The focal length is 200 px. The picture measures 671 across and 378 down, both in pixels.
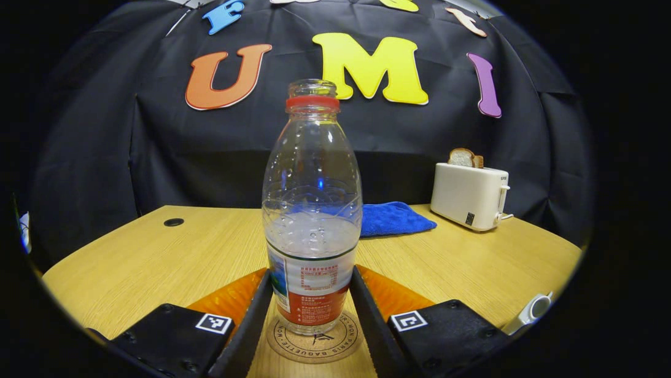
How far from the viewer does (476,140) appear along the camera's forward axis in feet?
1.676

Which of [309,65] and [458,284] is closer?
[458,284]

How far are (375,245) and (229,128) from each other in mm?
485

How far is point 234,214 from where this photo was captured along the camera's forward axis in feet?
1.507

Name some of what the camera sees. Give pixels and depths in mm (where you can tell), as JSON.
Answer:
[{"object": "round coaster", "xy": [314, 341]}, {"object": "wooden table", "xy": [167, 260], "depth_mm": 206}, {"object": "water bottle", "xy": [312, 211]}, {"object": "teapot", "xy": [532, 309]}]

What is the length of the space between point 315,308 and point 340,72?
576 millimetres

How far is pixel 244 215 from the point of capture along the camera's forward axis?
458 millimetres

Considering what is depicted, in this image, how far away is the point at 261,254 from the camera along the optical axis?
0.288 m

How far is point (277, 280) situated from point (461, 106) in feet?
2.252

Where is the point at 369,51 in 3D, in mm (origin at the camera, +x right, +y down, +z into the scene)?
(119, -468, 445)

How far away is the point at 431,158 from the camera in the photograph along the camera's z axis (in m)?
0.513

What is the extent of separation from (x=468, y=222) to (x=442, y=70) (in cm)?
53.4

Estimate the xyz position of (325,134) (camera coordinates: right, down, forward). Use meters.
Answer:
(-0.005, -0.034, 0.101)

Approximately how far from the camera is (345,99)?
18.23 inches

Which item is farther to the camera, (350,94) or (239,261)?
(350,94)

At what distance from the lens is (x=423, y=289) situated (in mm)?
198

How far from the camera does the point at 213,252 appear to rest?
0.870ft

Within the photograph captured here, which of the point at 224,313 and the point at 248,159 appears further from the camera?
the point at 248,159
